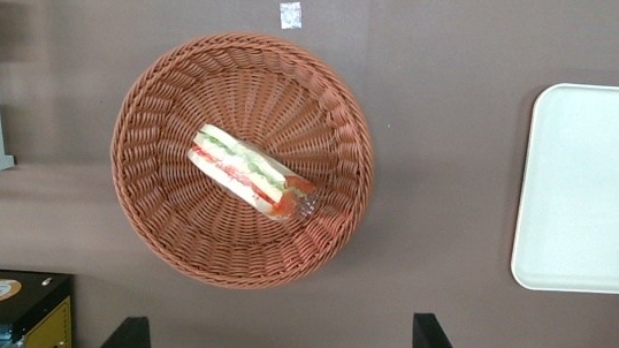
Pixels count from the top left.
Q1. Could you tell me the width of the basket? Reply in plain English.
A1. The width of the basket is 29.4 cm.

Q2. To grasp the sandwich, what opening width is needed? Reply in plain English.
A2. To grasp the sandwich, the gripper must open about 5.2 cm.

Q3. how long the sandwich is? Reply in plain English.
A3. The length of the sandwich is about 16.8 cm.

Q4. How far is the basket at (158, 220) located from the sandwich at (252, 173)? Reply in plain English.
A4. The 3D distance between the basket and the sandwich comes to 15.2 cm.

